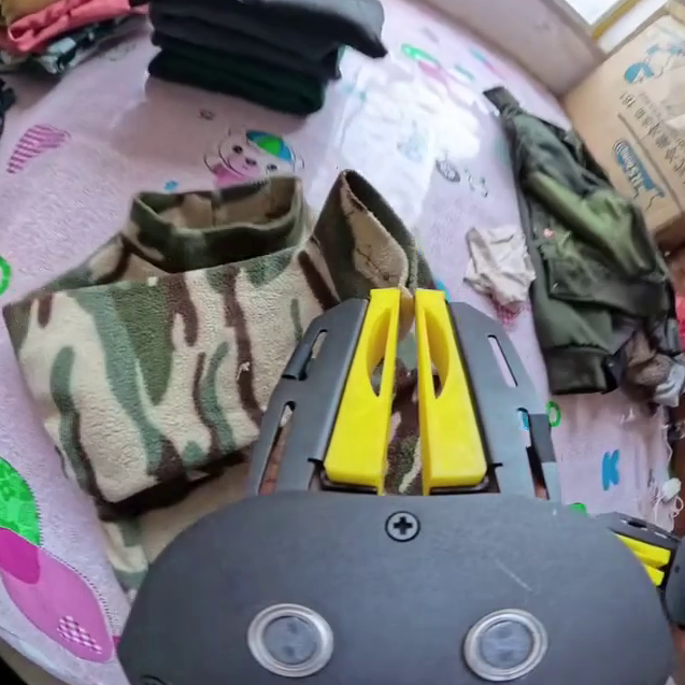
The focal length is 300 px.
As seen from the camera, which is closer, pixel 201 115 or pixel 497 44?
pixel 201 115

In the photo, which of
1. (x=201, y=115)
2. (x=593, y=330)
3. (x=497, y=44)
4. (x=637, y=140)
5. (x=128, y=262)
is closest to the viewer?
(x=128, y=262)

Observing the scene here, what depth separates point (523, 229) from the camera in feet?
1.566

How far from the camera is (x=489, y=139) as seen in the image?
552 mm

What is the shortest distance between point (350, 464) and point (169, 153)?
384 mm

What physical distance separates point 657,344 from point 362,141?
0.714 m

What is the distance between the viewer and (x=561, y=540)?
0.138 ft

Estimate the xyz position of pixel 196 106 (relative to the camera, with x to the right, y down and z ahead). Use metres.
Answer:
(-0.214, -0.303, 0.308)

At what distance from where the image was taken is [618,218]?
40.4 cm

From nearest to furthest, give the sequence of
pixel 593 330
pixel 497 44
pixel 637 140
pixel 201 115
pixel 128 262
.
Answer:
1. pixel 128 262
2. pixel 201 115
3. pixel 593 330
4. pixel 637 140
5. pixel 497 44

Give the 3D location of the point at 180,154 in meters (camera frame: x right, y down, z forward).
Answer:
(-0.201, -0.209, 0.288)

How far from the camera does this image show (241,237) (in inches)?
10.01

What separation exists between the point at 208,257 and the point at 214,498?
20.4 cm

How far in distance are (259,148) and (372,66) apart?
0.414 metres

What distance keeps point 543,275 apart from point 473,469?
503mm

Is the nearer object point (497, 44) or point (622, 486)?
point (622, 486)

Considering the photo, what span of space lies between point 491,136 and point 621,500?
0.891 meters

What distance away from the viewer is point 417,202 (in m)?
0.397

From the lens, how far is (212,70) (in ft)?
0.953

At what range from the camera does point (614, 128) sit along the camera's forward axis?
717 millimetres

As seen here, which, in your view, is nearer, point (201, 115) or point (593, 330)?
point (201, 115)

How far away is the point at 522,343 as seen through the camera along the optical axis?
1.315ft

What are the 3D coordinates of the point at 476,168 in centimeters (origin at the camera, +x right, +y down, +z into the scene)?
(25.7, -33.8, 48.8)
